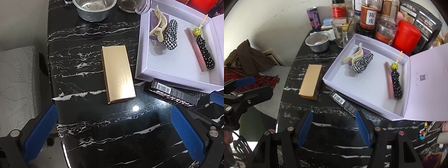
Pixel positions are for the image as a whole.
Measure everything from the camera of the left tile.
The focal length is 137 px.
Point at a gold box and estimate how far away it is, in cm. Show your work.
Pixel: (118, 74)
Endpoints: (112, 46), (122, 101)
Span in the image = √((122 - 112)² + (101 - 46)²) = 56 px
Actual span ≈ 10.1 cm
Distance from the camera = focal length × actual span / span in the image = 137 × 10.1 / 56 = 24.7 cm
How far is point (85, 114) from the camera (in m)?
0.234
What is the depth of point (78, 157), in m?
0.200
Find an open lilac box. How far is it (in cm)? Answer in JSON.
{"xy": [176, 67], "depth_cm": 29.8}
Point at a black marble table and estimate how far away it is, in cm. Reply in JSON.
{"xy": [104, 141], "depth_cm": 22.0}
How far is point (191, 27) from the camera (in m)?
0.362
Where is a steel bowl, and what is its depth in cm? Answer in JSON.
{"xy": [94, 2], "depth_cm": 32.9}
